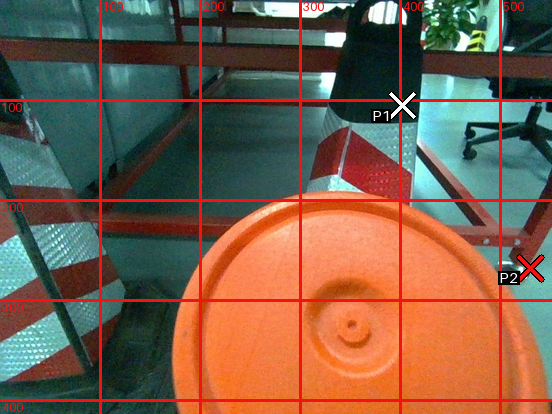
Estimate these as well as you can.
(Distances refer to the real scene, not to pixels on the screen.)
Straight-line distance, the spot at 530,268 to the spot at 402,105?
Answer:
About 0.844 metres.
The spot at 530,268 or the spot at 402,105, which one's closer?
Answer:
The spot at 402,105.
